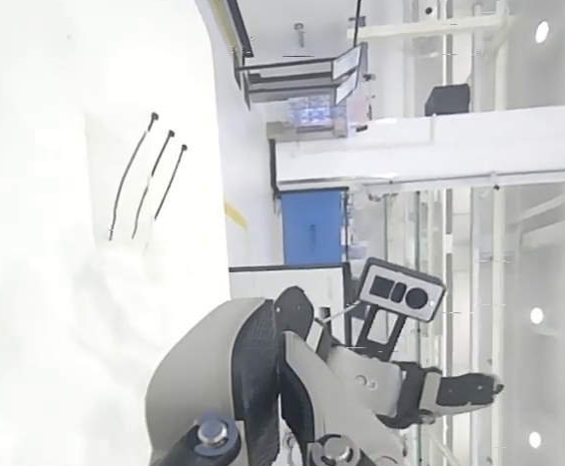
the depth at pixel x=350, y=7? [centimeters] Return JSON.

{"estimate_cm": 243.9}

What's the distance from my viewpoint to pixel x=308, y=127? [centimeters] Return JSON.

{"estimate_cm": 329.9}

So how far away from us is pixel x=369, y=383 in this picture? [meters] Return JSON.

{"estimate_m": 0.287}

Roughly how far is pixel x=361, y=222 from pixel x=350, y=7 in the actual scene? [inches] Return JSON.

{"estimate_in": 89.2}

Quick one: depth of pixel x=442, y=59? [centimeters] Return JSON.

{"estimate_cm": 429.3}

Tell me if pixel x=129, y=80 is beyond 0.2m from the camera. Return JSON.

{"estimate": true}

